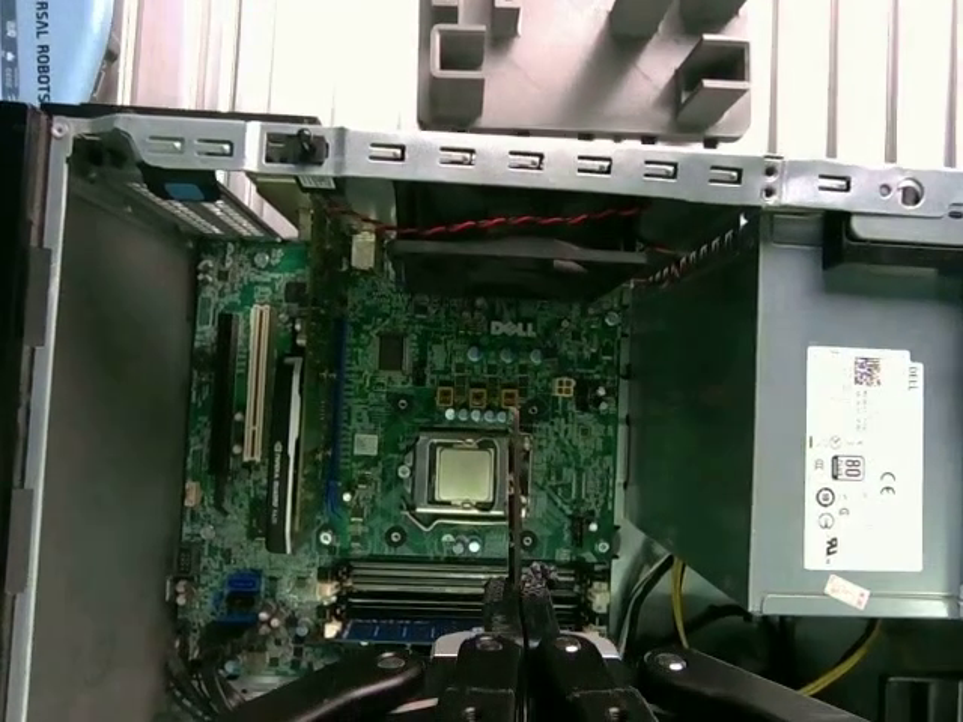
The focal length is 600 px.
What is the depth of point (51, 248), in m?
0.19
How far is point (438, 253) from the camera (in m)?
0.20
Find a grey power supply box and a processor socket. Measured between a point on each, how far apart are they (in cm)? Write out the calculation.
Grey power supply box: at (793, 379), depth ≈ 20.9 cm
Processor socket: at (459, 480), depth ≈ 33.8 cm
Gap across the image ≈ 13.6 cm
Depth gap = 33.8 - 20.9 = 12.9 cm
Distance = √(gap across the image² + depth gap²) = √(13.6² + 12.9²) = 18.7 cm
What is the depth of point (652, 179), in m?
0.19
